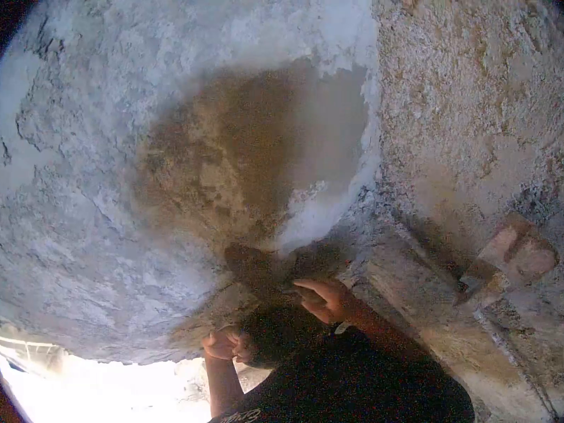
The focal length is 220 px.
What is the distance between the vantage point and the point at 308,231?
501 millimetres

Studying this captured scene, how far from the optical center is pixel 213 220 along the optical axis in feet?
0.948

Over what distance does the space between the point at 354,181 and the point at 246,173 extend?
0.939ft

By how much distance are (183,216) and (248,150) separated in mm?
114

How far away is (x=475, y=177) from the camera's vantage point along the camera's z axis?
24.3 cm

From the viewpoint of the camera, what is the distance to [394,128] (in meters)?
0.341

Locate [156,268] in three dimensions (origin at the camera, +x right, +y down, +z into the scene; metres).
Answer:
(-0.178, 0.079, 0.262)

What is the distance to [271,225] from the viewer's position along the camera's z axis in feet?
1.262

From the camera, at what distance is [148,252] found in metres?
0.241

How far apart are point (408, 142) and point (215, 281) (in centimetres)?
44.0

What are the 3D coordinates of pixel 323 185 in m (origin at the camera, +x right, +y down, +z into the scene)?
(0.077, -0.049, 0.398)

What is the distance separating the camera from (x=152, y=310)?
300mm

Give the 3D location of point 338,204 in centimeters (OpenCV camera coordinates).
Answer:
(13.8, -1.7, 51.6)

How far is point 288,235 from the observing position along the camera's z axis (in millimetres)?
451

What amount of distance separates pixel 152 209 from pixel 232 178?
10.6 centimetres

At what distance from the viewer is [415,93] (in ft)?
0.825
